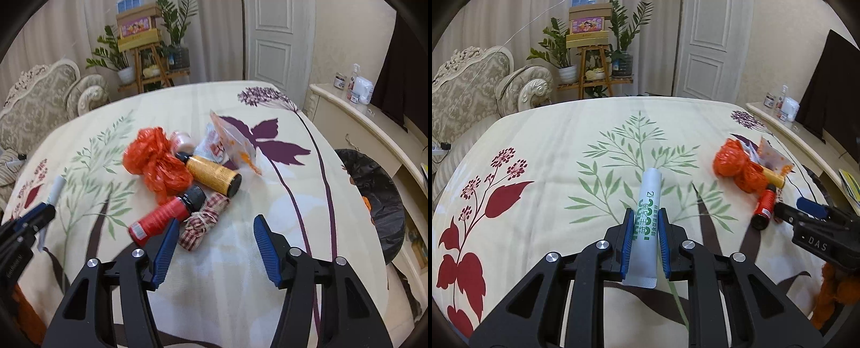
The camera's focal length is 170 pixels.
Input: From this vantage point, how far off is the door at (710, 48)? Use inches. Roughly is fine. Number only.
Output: 53
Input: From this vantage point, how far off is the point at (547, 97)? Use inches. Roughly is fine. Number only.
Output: 31
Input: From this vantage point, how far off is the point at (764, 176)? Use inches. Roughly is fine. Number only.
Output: 7
